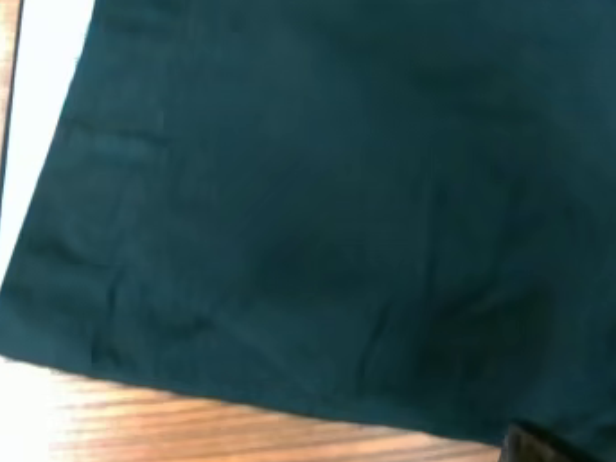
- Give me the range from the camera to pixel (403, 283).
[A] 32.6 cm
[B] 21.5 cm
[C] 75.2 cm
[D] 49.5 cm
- A
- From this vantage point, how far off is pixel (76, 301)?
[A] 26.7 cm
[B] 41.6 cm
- A
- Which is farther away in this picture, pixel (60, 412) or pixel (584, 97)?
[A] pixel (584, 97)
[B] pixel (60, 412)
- A
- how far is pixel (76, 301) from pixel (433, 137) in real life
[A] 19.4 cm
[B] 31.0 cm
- A
